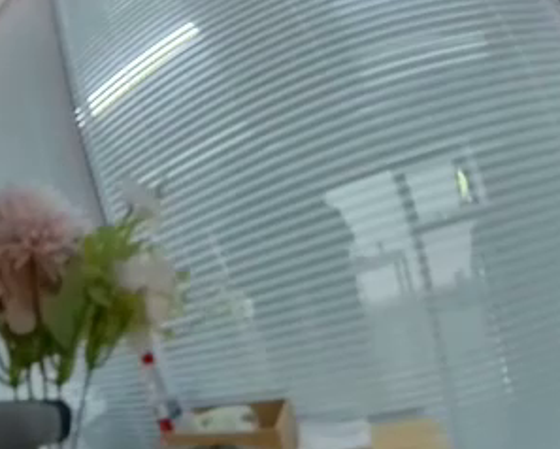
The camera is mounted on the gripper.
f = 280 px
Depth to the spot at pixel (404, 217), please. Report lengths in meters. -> 0.473 meters.
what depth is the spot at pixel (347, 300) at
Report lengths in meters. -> 0.482 meters.
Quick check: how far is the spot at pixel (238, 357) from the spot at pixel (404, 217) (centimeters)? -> 38.9 centimeters.
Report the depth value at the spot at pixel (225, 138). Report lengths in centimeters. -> 54.5 centimeters.
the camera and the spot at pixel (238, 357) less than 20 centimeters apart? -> No.
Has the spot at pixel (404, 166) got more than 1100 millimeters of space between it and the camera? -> No.
